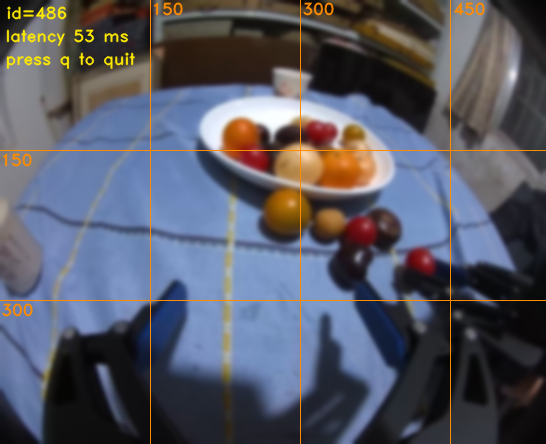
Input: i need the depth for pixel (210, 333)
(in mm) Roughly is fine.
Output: 121
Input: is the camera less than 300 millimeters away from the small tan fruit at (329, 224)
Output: yes
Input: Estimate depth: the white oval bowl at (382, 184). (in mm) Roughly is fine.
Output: 189
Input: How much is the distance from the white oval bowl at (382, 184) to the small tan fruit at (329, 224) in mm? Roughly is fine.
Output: 81
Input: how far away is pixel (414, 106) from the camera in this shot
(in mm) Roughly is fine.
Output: 1037
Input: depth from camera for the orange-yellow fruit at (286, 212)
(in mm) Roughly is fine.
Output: 155
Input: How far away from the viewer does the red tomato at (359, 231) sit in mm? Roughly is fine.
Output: 160
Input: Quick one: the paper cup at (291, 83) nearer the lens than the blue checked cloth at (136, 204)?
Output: no
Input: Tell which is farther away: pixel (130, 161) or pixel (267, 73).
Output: pixel (267, 73)
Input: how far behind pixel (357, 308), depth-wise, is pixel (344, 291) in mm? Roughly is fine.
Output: 50
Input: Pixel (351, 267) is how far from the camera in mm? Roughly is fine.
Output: 140
